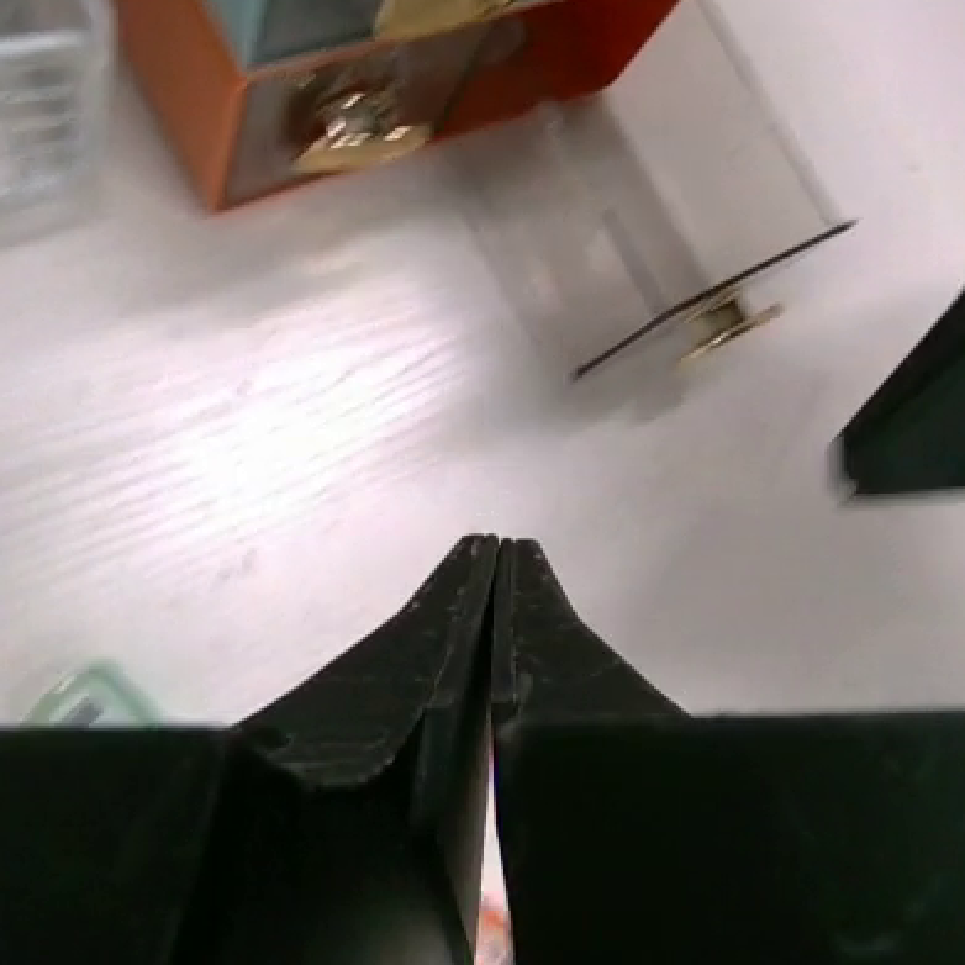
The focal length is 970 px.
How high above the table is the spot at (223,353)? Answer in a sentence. Relative to the table, the height of the spot at (223,353) is 0.0 cm.
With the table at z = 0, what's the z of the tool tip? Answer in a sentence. The tool tip's height over the table is 14.2 cm.
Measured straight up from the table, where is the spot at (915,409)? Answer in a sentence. Measured up from the table, the spot at (915,409) is at 14.0 cm.
